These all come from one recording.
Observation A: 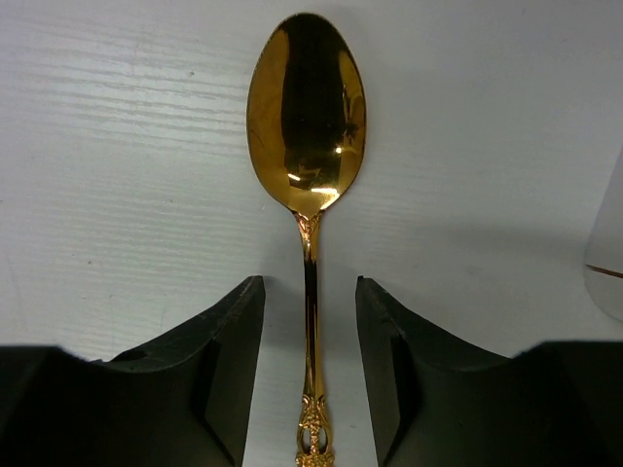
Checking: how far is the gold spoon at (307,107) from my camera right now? 135 mm
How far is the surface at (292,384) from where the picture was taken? 157 mm
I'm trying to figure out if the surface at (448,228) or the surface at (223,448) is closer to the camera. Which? The surface at (223,448)
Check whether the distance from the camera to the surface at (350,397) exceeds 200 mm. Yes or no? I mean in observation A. No
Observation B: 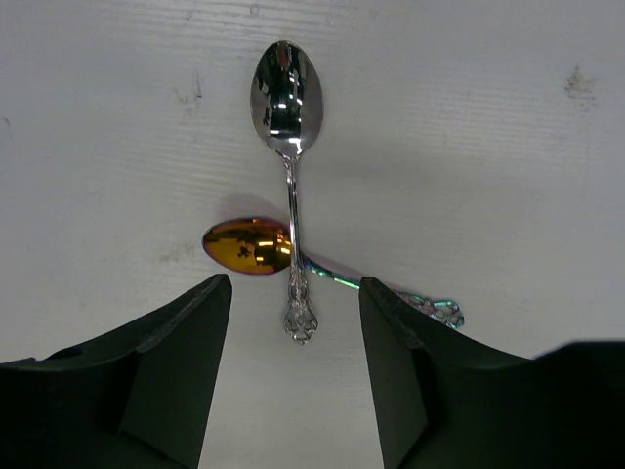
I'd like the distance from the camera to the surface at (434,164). 203 mm
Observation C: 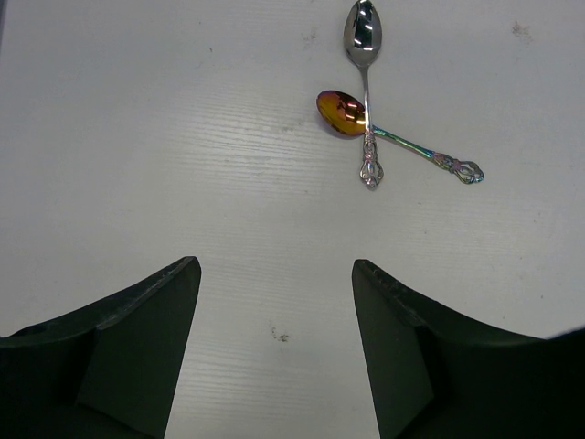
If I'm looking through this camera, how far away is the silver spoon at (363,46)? 311 mm
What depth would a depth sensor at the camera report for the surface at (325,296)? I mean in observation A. 153 mm
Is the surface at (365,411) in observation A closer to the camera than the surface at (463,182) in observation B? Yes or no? Yes
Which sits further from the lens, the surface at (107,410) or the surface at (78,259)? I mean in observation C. The surface at (78,259)
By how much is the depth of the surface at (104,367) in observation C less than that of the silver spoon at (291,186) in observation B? 127 mm
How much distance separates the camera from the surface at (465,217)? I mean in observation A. 151 mm
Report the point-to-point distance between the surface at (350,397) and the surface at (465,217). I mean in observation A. 87 mm
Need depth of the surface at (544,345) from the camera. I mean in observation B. 250 mm
